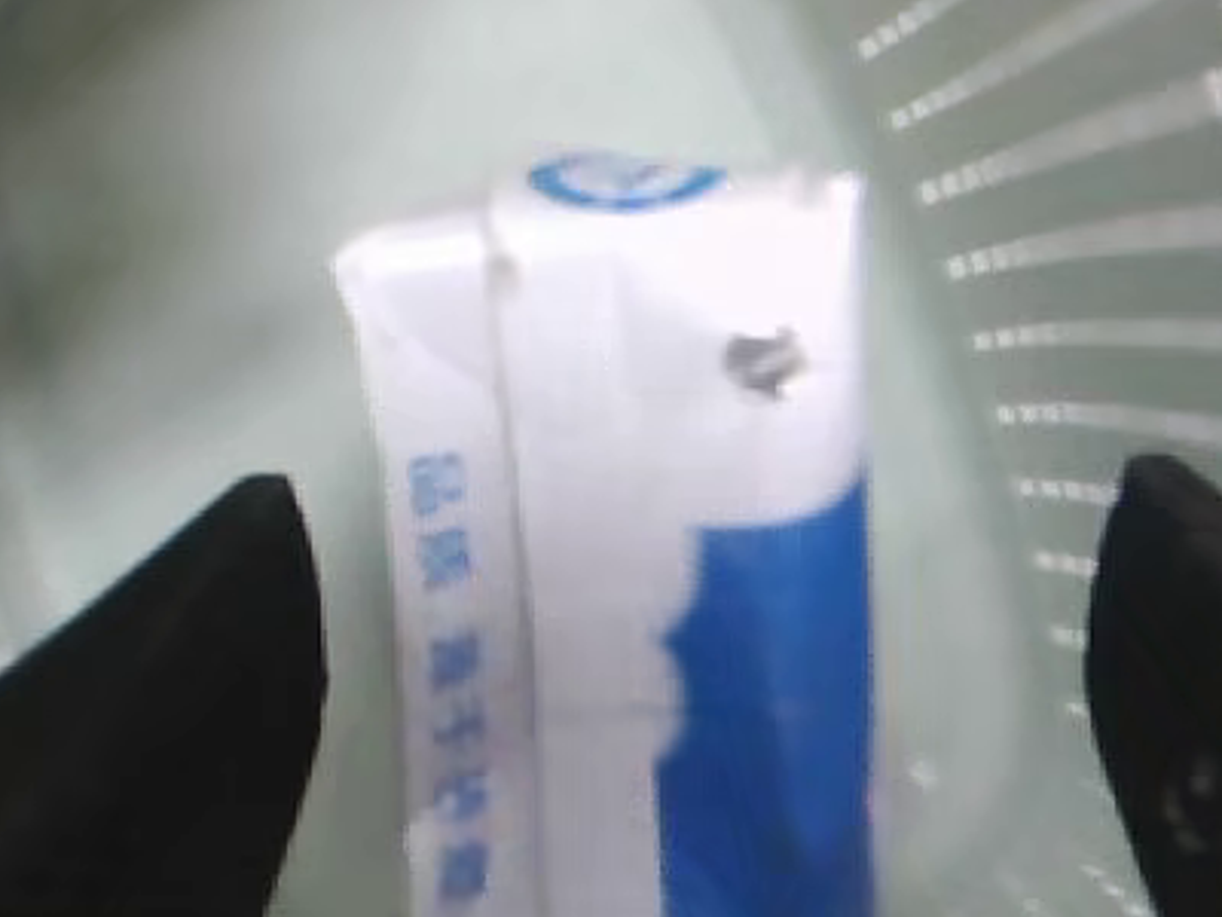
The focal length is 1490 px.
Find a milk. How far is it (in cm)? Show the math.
Position in the image: (621, 524)
Opposite edges: (398, 624), (868, 603)
Apparent size = √((868 − 398)² + (624 − 603)²) = 470 px
True size ≈ 3.7 cm
Distance from the camera = focal length × true size / apparent size = 1490 × 3.7 / 470 = 11.7 cm
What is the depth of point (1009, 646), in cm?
26.1
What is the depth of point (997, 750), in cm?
26.0
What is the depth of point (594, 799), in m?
0.12
